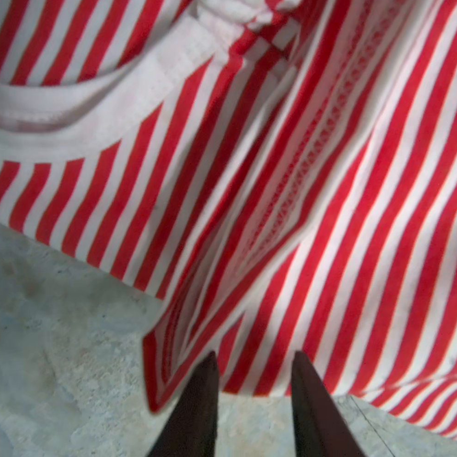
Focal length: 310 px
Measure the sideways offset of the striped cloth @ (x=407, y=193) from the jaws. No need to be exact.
Right 5 centimetres.
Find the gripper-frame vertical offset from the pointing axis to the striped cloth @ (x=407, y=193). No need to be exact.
Up 4 centimetres.
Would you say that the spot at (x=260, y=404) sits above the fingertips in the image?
No.
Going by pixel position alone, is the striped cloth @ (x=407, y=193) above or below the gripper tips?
Above.
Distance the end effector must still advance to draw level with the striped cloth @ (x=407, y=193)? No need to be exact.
Approximately 3 centimetres.
